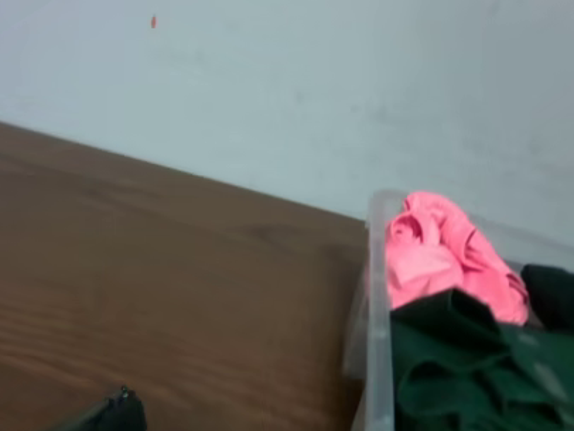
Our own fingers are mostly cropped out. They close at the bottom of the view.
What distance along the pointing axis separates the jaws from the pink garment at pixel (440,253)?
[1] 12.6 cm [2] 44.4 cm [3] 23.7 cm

[3]

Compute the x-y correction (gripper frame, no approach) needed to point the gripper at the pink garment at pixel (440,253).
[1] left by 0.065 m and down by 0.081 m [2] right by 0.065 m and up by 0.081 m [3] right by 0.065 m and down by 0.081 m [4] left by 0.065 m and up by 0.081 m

[3]

